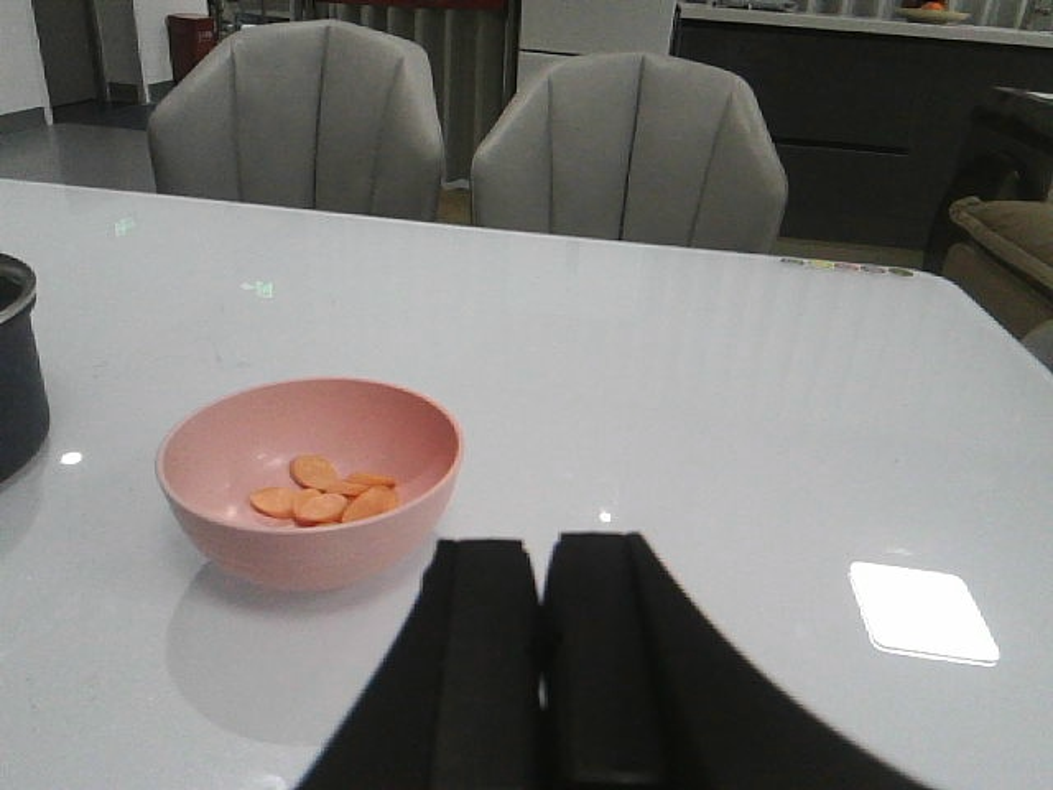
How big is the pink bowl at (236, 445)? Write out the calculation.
Physical size ≈ 11.7 cm
Opposite edges: (160, 484), (453, 484)
Apparent size = 453 − 160 = 293 px
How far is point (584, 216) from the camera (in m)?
1.334
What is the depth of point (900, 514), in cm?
45.9
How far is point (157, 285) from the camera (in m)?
0.688
